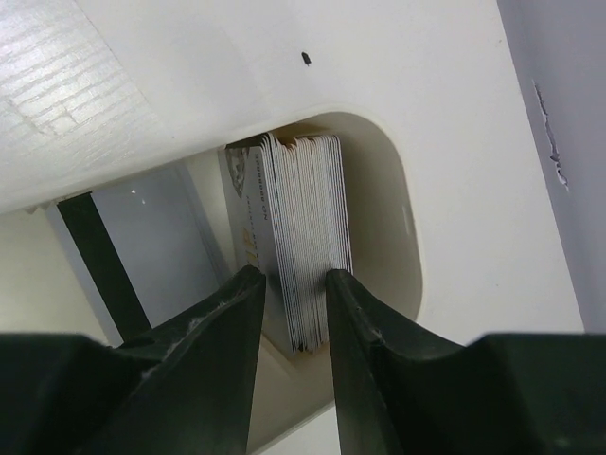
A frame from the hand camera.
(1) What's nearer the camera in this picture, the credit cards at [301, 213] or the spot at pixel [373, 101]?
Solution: credit cards at [301, 213]
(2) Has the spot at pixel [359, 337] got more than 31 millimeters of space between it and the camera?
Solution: Yes
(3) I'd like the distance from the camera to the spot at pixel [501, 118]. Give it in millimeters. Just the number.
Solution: 277
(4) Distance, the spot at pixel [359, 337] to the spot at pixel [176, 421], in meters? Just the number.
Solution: 0.037
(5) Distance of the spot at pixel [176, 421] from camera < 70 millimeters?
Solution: Yes
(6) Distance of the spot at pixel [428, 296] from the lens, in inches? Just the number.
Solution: 10.5
